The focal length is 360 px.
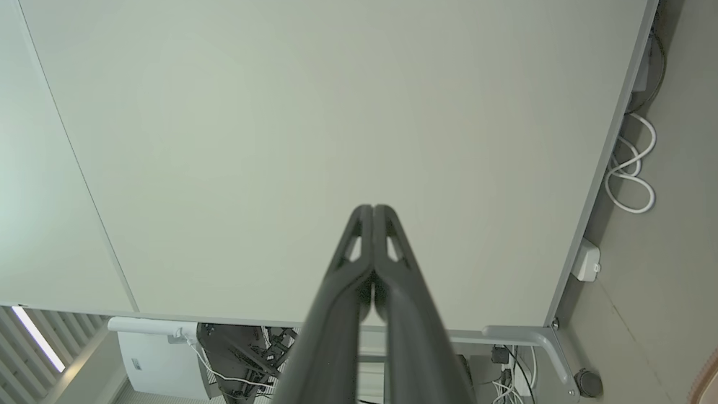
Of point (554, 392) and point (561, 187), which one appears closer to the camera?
point (561, 187)

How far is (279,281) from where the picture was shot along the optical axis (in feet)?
3.095

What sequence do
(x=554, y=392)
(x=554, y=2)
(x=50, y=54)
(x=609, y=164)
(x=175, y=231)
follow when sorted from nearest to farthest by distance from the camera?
1. (x=554, y=2)
2. (x=50, y=54)
3. (x=609, y=164)
4. (x=175, y=231)
5. (x=554, y=392)

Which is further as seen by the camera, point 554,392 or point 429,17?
point 554,392

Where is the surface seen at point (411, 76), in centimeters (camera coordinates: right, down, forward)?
(9.8, -23.7, 65.4)

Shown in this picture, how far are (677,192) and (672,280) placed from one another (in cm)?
16.0

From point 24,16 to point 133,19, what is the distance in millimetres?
216

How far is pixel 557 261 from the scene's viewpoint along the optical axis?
0.842 metres

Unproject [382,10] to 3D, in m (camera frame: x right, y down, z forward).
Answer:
(0.040, -0.333, 0.603)

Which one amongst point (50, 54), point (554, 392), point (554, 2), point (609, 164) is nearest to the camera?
point (554, 2)

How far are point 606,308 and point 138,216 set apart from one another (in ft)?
3.727

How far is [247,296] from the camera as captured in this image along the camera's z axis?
980mm

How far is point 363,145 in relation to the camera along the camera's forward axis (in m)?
0.732

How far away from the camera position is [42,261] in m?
0.985

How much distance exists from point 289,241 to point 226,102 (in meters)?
0.349

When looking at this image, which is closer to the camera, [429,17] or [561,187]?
[429,17]

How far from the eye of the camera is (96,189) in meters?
0.837

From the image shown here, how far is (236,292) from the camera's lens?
97.5 centimetres

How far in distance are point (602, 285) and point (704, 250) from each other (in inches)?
11.95

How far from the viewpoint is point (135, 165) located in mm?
797

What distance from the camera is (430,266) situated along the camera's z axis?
879 mm

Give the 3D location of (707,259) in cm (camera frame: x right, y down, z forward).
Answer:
(56.1, 9.3, 52.1)

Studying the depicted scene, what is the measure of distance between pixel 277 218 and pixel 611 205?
778 mm
